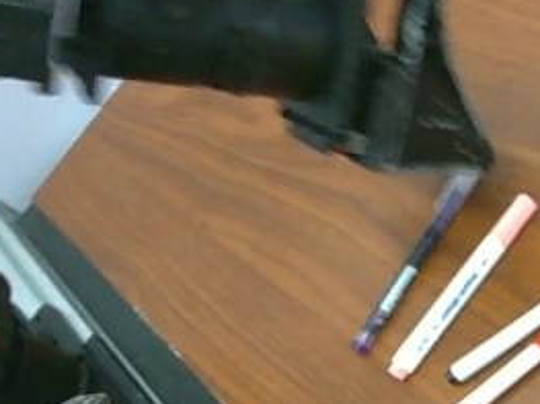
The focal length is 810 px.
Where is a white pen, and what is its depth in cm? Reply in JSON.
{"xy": [477, 269], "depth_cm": 44.3}
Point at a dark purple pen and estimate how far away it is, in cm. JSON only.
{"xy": [362, 343], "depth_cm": 46.8}
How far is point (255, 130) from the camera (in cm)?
62.0
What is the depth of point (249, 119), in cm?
62.8
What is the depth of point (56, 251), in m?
0.705
